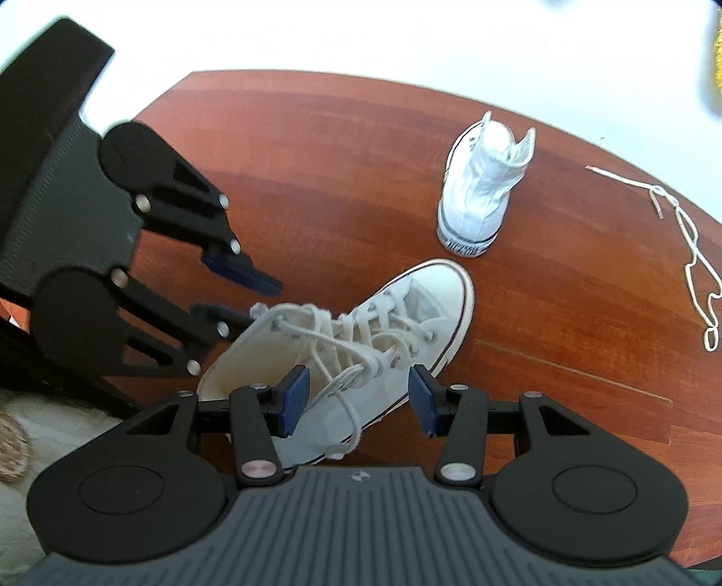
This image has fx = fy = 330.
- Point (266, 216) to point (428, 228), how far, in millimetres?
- 194 mm
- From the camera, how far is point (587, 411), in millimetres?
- 264 mm
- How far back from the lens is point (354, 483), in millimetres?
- 52 mm
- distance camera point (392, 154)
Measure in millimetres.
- 445 mm
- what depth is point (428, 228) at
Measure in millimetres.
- 377 mm
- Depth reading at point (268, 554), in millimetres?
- 33 mm
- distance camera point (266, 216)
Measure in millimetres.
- 392 mm
